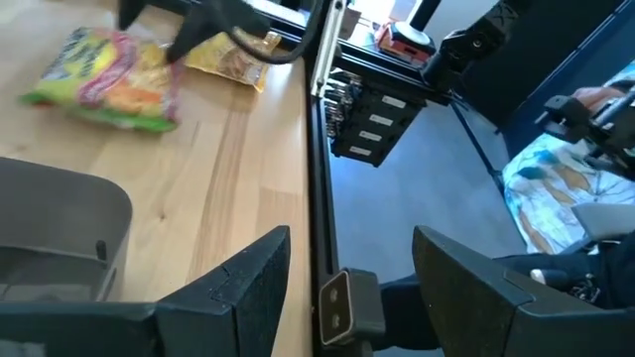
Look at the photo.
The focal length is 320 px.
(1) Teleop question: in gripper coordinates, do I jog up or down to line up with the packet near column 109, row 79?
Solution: Up.
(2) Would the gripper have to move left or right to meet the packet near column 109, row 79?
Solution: Left.
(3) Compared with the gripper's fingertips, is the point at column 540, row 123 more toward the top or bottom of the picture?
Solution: Top.
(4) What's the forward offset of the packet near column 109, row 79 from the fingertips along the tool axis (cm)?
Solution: Approx. 19.2 cm.
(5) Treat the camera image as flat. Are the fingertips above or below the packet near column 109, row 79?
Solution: Below.
